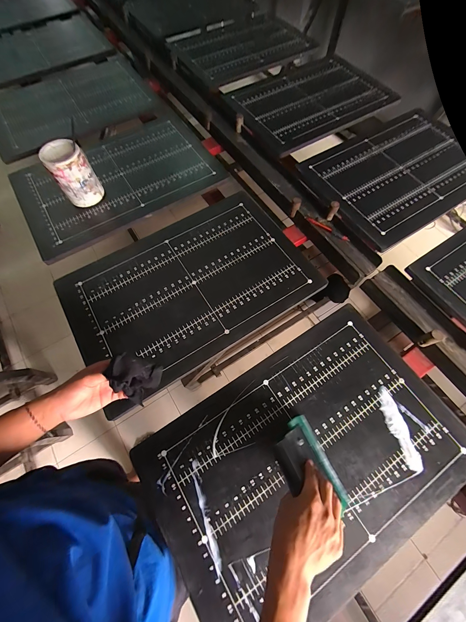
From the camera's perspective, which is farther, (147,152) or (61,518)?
(147,152)

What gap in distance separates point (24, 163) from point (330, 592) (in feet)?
4.802

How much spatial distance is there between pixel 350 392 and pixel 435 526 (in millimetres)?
1259

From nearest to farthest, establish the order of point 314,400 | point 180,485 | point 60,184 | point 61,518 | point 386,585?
point 61,518
point 180,485
point 314,400
point 60,184
point 386,585

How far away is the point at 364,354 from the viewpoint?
1.867 feet

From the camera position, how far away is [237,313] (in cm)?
60.8

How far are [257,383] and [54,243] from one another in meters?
0.689

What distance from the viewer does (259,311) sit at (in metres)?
0.611

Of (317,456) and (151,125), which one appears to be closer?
(317,456)

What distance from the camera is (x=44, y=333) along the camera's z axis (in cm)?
174.9

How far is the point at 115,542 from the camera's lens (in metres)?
0.321

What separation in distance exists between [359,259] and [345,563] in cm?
65.0

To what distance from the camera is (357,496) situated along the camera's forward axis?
46.4cm

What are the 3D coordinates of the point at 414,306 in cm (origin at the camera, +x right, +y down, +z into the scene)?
(45.5, -1.0, 62.1)

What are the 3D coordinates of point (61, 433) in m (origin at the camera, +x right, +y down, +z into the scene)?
(-0.886, 0.633, 1.272)

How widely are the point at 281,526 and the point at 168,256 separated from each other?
0.617 m

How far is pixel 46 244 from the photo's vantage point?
719mm

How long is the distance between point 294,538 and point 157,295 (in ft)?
1.767

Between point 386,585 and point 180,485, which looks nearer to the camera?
point 180,485

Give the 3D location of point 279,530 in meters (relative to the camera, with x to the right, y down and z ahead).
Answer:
(0.067, 0.313, 0.353)

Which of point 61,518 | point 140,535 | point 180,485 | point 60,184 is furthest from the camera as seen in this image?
point 60,184

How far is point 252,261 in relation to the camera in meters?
0.669

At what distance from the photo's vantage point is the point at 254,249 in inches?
26.88
